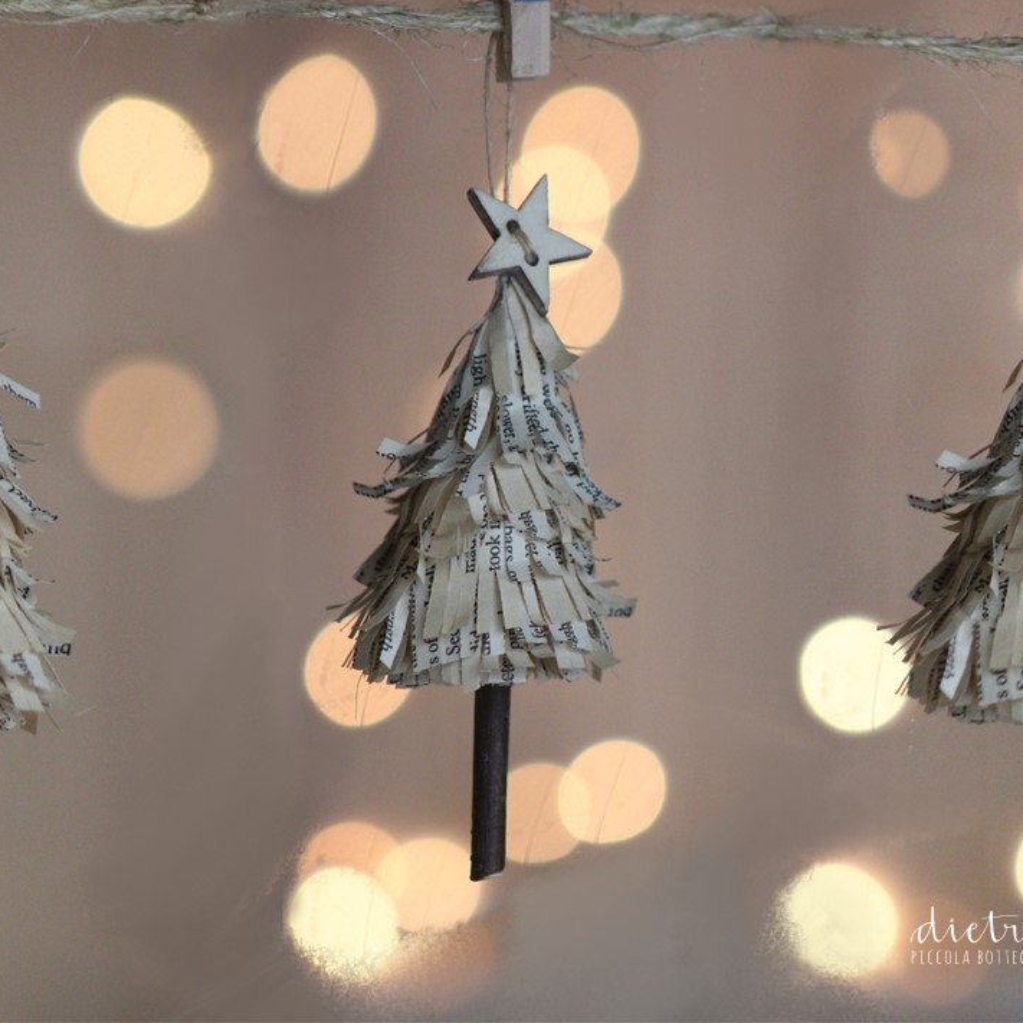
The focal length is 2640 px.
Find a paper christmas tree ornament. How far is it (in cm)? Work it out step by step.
Position in the image: (494, 515)
Edge pixels: (472, 874), (546, 180)
Span in the image = √((546 − 472)² + (874 − 180)²) = 698 px
Actual span ≈ 14.8 cm
Distance from the camera = focal length × actual span ÷ span in the image = 2640 × 14.8 ÷ 698 = 56.0 cm
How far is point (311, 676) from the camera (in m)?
0.655
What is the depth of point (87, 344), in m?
0.641
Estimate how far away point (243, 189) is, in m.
0.651
